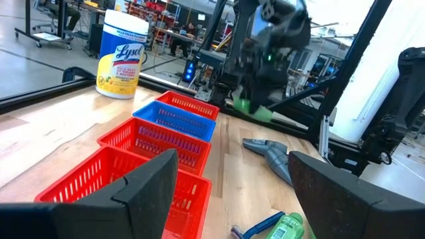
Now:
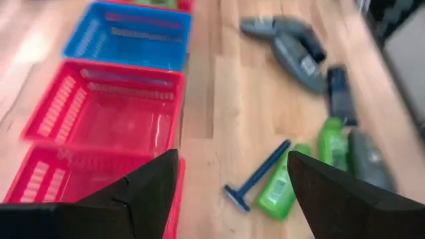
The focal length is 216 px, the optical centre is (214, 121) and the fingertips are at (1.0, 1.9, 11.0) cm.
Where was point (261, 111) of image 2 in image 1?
[259, 190]
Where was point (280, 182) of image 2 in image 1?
[280, 230]
